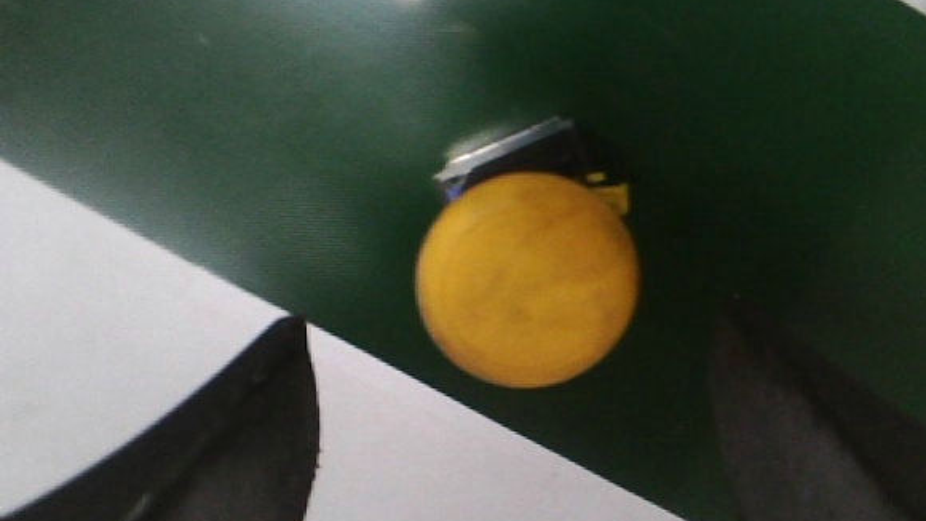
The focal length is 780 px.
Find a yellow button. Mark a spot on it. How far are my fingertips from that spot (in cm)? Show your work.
Where the fingertips would meet: pixel (525, 371), depth ~ 11.7 cm
Yellow button: pixel (527, 277), depth ~ 15.1 cm
Forward = object depth - fingertip depth = 15.1 - 11.7 = 3.4 cm
Right of the fingertips ~ 0.1 cm
Down from the fingertips ~ -0.9 cm
Distance = sqrt(forward**2 + right**2 + down**2) = sqrt(3.4**2 + 0.1**2 + (-0.9)**2) = 3.5 cm
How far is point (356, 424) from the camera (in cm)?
29.6
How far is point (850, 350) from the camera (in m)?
0.215
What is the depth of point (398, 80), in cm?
20.1
